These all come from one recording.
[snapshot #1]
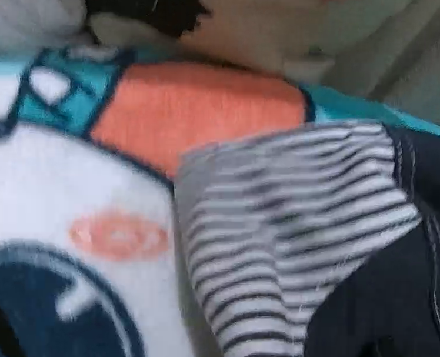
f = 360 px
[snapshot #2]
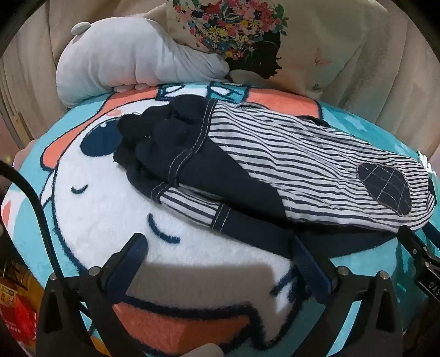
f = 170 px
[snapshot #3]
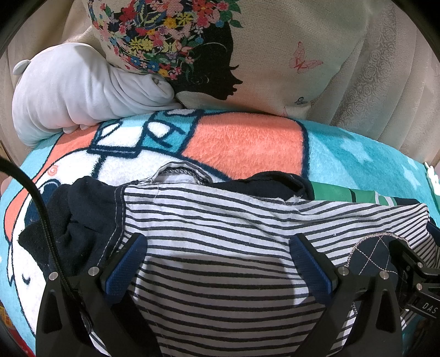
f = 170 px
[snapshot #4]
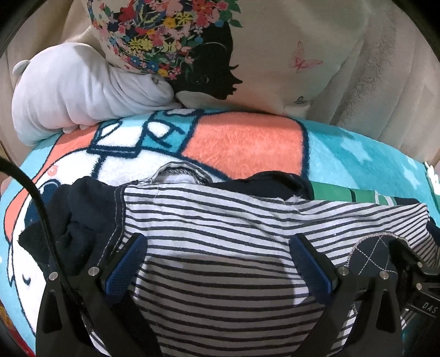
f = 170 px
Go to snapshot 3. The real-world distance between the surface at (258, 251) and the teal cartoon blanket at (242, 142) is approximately 10.5 centimeters.
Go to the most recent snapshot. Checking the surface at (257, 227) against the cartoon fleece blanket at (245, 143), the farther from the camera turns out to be the cartoon fleece blanket at (245, 143).
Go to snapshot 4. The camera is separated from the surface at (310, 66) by 12.4 centimeters.
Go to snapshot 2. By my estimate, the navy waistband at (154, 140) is 11.7 centimeters from the camera.
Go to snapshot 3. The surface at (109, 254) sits 8.5 centimeters from the camera.
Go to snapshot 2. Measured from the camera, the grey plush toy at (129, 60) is 20.6 centimeters away.
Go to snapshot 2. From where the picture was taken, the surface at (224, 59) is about 22.8 centimeters away.
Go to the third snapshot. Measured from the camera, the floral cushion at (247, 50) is 11.2 centimeters away.
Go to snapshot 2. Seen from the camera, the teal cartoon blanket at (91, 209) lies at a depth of 11.9 centimeters.
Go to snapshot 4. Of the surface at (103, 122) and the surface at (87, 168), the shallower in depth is the surface at (87, 168).
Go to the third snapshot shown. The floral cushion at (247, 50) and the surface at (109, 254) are 19.1 centimeters apart.
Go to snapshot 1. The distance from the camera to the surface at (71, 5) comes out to 20.6 centimeters.
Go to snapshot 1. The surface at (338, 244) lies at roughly 11.7 centimeters from the camera.
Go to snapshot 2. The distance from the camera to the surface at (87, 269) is 8.8 centimeters.
